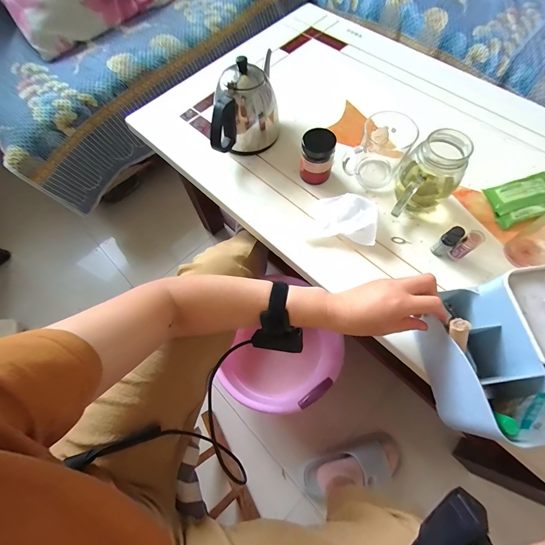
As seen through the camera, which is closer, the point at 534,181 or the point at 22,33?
the point at 534,181

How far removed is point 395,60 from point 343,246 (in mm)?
554

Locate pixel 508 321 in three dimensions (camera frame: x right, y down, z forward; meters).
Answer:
(0.282, 0.058, 0.328)

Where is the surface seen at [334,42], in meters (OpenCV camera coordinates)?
(0.161, -0.597, 0.712)

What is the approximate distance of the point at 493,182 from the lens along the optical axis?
20.46 inches

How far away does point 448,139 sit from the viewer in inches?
16.32

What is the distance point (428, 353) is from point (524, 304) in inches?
4.93

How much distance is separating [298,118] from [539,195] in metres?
0.478

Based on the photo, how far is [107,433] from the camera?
38.8cm

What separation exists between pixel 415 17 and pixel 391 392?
1.216 meters

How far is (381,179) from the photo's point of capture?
0.529m

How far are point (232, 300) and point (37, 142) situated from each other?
792 mm

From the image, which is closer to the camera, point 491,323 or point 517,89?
point 491,323

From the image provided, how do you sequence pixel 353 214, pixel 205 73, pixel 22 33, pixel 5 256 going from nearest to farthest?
pixel 353 214, pixel 205 73, pixel 22 33, pixel 5 256

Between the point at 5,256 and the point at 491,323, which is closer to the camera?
the point at 491,323

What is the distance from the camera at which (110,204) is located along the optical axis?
105.7 centimetres

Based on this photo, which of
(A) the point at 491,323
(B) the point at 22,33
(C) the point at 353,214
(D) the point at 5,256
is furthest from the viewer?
(D) the point at 5,256

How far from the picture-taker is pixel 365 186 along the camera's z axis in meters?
0.530

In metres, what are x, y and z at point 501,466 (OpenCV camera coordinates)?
(0.542, 0.460, 0.649)

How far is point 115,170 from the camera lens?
95.8 centimetres

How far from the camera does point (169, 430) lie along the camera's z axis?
437 millimetres

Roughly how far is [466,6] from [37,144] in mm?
1358

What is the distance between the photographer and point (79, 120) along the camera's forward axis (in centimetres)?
76.2
